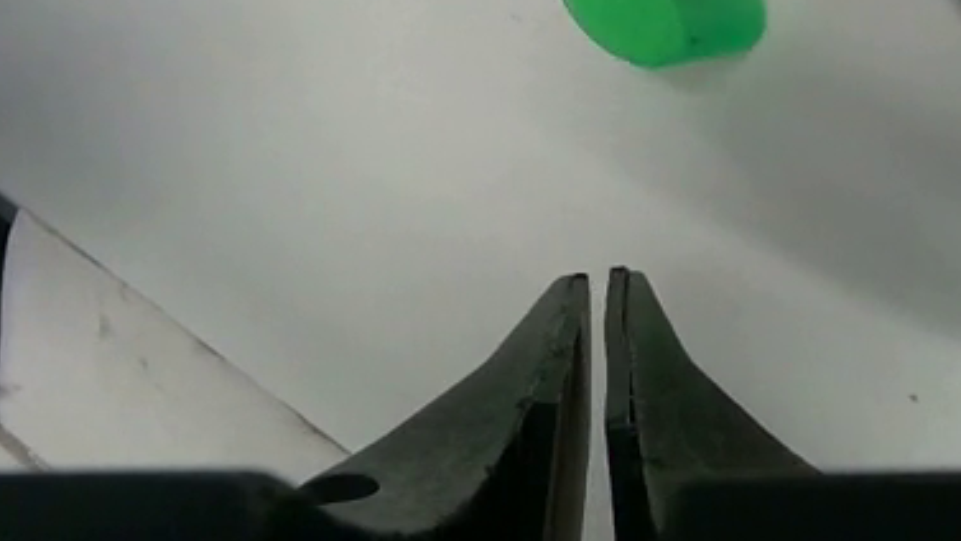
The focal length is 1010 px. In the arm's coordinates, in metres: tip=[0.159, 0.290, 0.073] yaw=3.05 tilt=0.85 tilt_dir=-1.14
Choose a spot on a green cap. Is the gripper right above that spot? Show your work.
Green cap: pixel (661, 6)
Where the gripper would land: (734, 230)
Error right in the image ~ 0.003 m
Error up in the image ~ 0.042 m
Image right, in the arm's axes = (cos(yaw), sin(yaw)) = (cos(3.05), sin(3.05)) = (-0.996, 0.091)
Image up, in the arm's axes = (-sin(yaw), cos(yaw)) = (-0.091, -0.996)
Move = error right * image right + error up * image up = 0.003 * (-0.996, 0.091) + 0.042 * (-0.091, -0.996) = (-0.007, -0.042) m
Target = tip + move = (0.159, 0.290) + (-0.007, -0.042) = (0.152, 0.248) m
Distance to move = sqrt((-0.007)**2 + (-0.042)**2) = 0.043 m
Lined up (within 0.02 m)? 0.043 >= 0.02, so no
